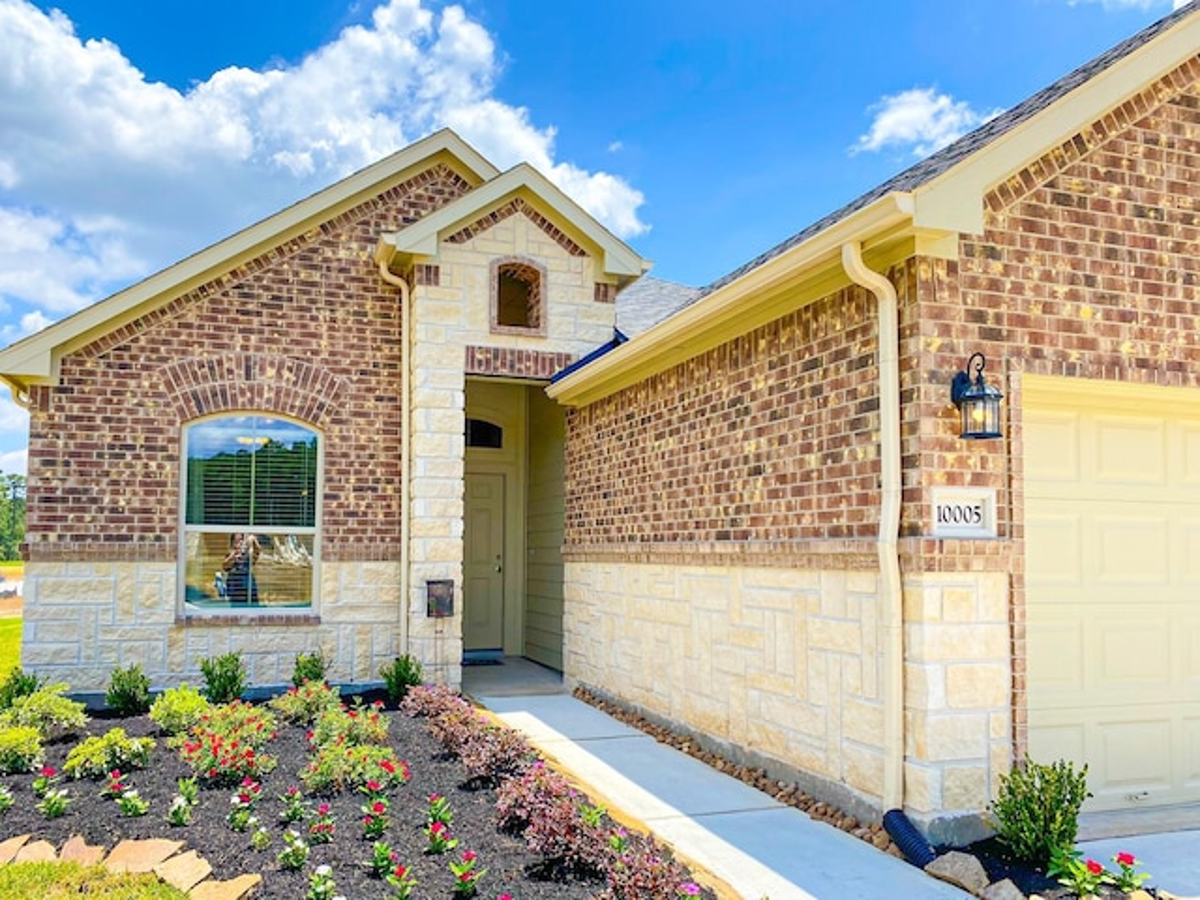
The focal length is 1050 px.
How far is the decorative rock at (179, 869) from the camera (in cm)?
496.5
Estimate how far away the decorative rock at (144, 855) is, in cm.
521.5
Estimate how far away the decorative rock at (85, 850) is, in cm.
529.7
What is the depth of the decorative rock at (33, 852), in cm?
530.1
